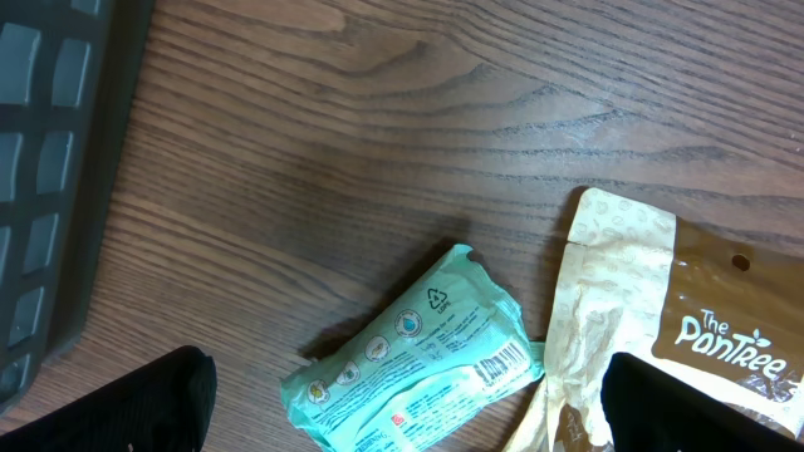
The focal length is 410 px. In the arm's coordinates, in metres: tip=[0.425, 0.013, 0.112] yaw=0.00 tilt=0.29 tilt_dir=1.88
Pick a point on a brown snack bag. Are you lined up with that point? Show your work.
Brown snack bag: at (680, 296)
Where the gripper would land: (422, 251)
Offset right in the image ≈ 0.112 m
Offset up in the image ≈ -0.009 m
Image right, in the arm's axes = (cos(yaw), sin(yaw)) = (cos(0.00), sin(0.00)) = (1.000, 0.000)
Image up, in the arm's axes = (-sin(yaw), cos(yaw)) = (0.000, 1.000)
Move = offset right × image right + offset up × image up = 0.112 × (1.000, 0.000) + (-0.009) × (0.000, 1.000) = (0.112, -0.009) m
Target = tip + move = (0.425, 0.013) + (0.112, -0.009) = (0.537, 0.004) m
Distance to move = √(0.112² + (-0.009)²) = 0.112 m
Lined up (within 0.02 m)? 0.112 ≥ 0.02, so no
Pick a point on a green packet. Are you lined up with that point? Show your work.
Green packet: at (442, 355)
Where the gripper would land: (422, 251)
Offset right in the image ≈ 0.012 m
Offset up in the image ≈ -0.046 m
Image right, in the arm's axes = (cos(yaw), sin(yaw)) = (cos(0.00), sin(0.00)) = (1.000, 0.000)
Image up, in the arm's axes = (-sin(yaw), cos(yaw)) = (0.000, 1.000)
Move = offset right × image right + offset up × image up = 0.012 × (1.000, 0.000) + (-0.046) × (0.000, 1.000) = (0.012, -0.046) m
Target = tip + move = (0.425, 0.013) + (0.012, -0.046) = (0.437, -0.033) m
Distance to move = √(0.012² + (-0.046)²) = 0.048 m
Lined up (within 0.02 m)? 0.048 ≥ 0.02, so no
